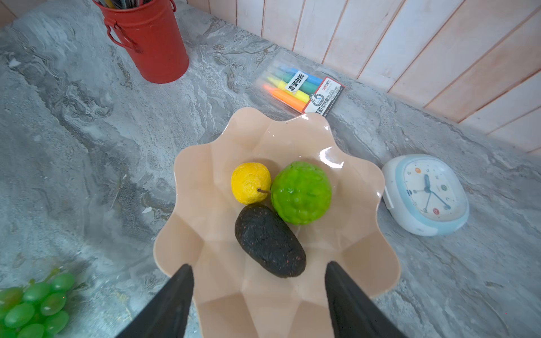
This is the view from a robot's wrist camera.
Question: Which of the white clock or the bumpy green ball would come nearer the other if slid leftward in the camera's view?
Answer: The white clock.

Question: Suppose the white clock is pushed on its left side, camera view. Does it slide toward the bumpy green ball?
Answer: No.

